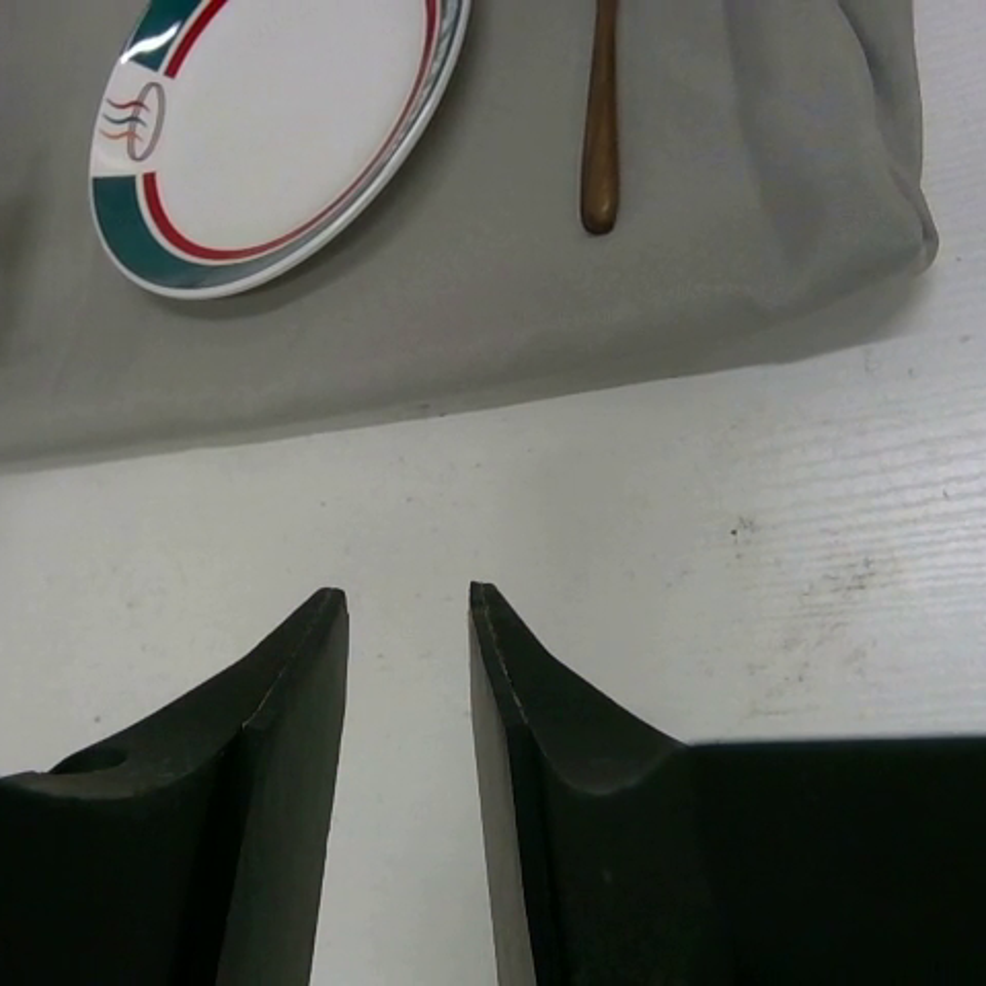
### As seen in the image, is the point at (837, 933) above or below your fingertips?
below

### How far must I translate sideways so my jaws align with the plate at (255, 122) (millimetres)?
left 70 mm

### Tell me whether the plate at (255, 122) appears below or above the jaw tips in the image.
above

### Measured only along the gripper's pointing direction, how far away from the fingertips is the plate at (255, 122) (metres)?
approx. 0.264 m

